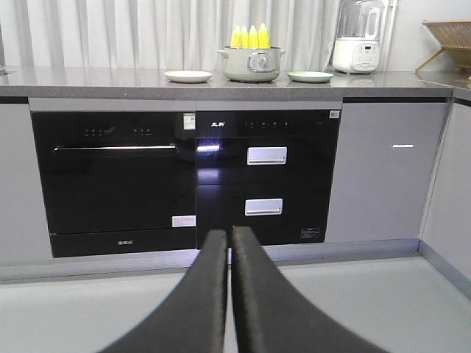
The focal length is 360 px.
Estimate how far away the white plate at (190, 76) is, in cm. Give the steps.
True size ≈ 17.2 cm
Opposite edges: (166, 76), (210, 76)
Apparent size = 210 - 166 = 44 px
Distance = focal length * true size / apparent size = 360 * 17.2 / 44 = 140.7 cm
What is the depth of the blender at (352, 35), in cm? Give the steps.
True size ≈ 23.1 cm
Opposite edges: (336, 34), (380, 38)
Apparent size = sqrt((380 - 336)^2 + (38 - 34)^2) = 44 px
Distance = focal length * true size / apparent size = 360 * 23.1 / 44 = 189.0 cm
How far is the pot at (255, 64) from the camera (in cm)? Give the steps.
True size ≈ 22.3 cm
Opposite edges: (224, 64), (279, 65)
Apparent size = sqrt((279 - 224)^2 + (65 - 64)^2) = 55 px
Distance = focal length * true size / apparent size = 360 * 22.3 / 55 = 146.0 cm
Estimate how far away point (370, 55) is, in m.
1.838
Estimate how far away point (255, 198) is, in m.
1.565
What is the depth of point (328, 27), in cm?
196.9
